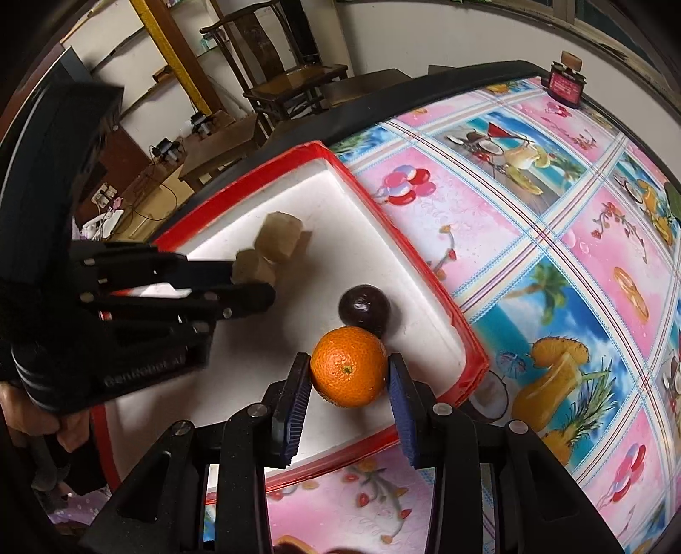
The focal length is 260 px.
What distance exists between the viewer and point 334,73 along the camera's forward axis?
0.954 metres

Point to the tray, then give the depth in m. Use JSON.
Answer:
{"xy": [425, 273], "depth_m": 0.128}

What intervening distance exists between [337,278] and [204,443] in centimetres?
12.1

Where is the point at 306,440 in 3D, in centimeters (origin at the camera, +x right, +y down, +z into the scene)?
(-2.3, 8.3, 13.0)

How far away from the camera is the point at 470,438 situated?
2.45 inches

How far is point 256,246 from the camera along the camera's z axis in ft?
0.535

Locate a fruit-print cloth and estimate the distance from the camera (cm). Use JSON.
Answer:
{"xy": [553, 239], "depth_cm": 14.5}

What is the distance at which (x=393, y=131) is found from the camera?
8.62 inches

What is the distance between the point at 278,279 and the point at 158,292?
13.2cm

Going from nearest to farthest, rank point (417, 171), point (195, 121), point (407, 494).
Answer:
point (407, 494)
point (417, 171)
point (195, 121)

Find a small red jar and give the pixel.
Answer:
(565, 85)

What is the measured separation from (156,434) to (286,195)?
0.749ft

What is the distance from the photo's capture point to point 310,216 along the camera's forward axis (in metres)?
0.189

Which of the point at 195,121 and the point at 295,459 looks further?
the point at 195,121

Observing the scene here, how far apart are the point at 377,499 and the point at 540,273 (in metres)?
0.171

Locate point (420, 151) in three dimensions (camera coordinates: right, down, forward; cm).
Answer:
(6.4, -12.4, 20.0)

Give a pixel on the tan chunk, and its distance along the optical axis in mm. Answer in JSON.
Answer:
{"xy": [283, 241], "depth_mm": 162}

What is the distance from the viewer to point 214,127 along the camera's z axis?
3.995ft

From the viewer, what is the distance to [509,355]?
12.7 centimetres

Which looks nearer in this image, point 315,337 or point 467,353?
point 467,353

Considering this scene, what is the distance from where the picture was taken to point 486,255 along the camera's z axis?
153 mm

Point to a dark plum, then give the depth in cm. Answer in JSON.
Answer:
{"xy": [364, 309], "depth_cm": 12.8}
